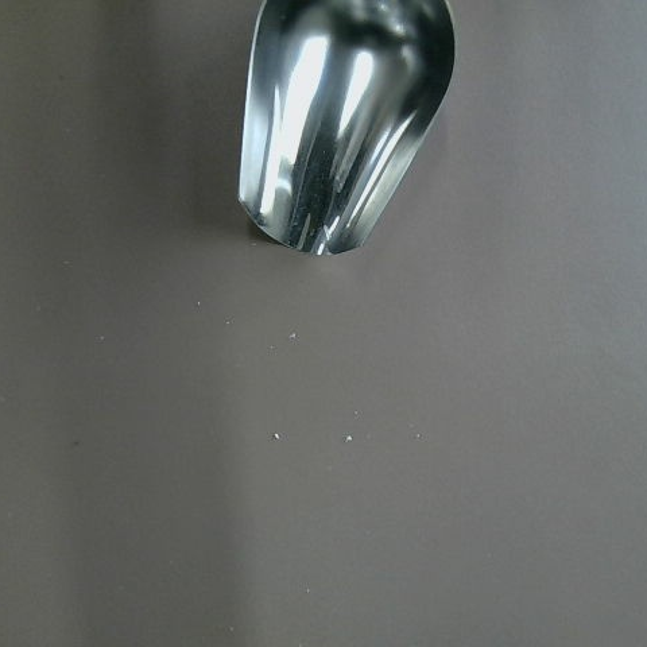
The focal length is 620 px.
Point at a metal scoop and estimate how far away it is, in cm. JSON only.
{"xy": [349, 74], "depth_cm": 31.2}
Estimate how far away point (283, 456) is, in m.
0.338
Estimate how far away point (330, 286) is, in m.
0.337
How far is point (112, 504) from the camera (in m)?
0.333
